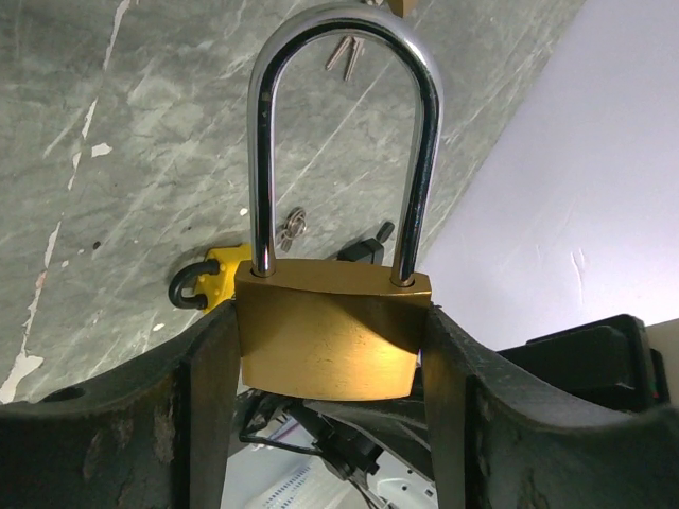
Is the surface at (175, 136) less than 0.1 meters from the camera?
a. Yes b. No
b
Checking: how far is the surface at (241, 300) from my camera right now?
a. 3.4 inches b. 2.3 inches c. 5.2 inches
c
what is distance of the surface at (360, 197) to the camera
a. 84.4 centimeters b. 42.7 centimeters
b
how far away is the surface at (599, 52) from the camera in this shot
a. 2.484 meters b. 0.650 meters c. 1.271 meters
b
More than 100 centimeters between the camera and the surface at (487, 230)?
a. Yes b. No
b
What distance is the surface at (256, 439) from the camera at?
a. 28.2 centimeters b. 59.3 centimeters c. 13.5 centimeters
b
